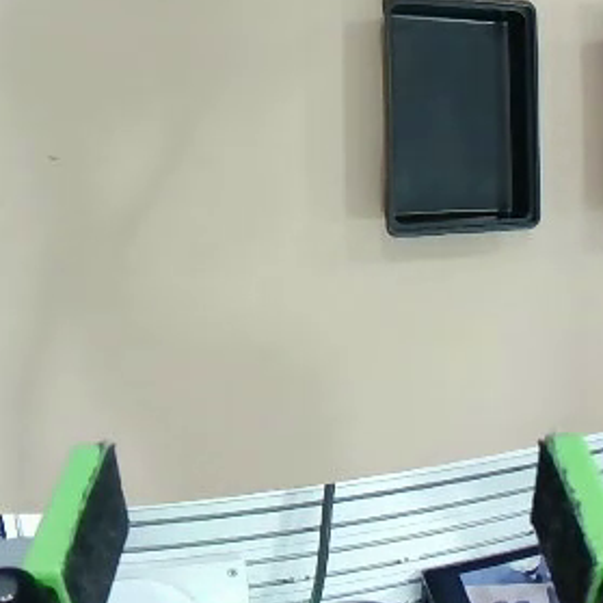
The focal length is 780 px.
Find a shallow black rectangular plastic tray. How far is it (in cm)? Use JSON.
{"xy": [461, 55], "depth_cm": 63.3}
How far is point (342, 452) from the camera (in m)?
0.628
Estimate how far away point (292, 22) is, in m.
0.587
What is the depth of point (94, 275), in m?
0.557
